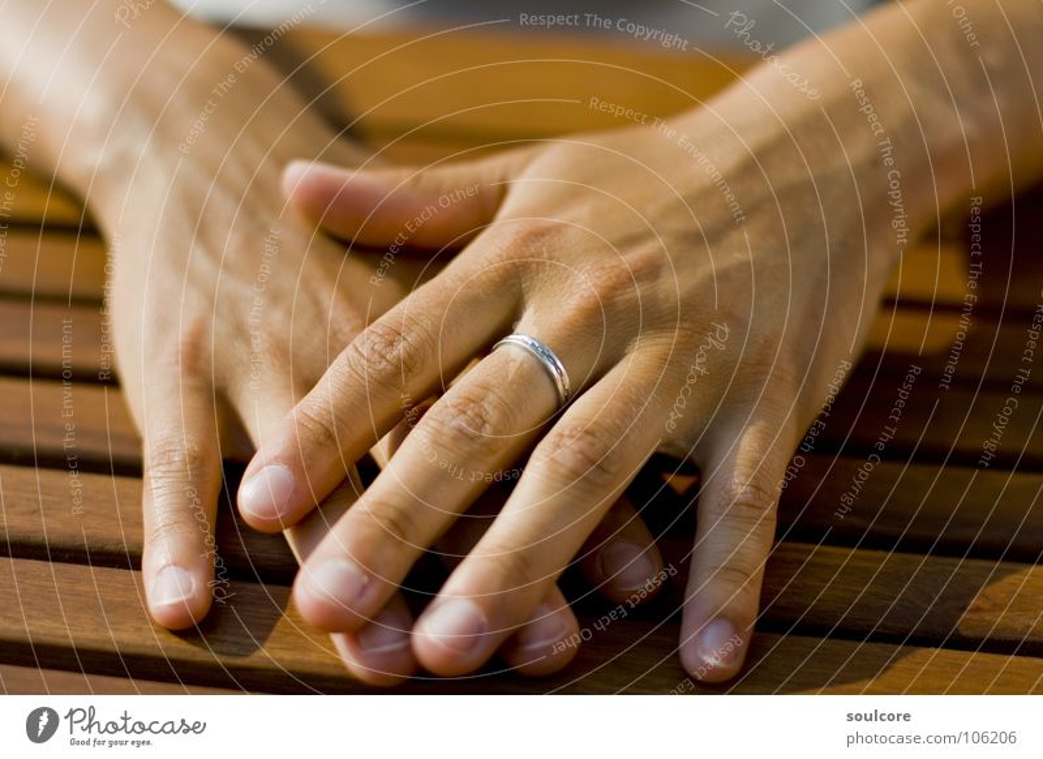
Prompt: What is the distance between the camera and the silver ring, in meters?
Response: 0.355 m

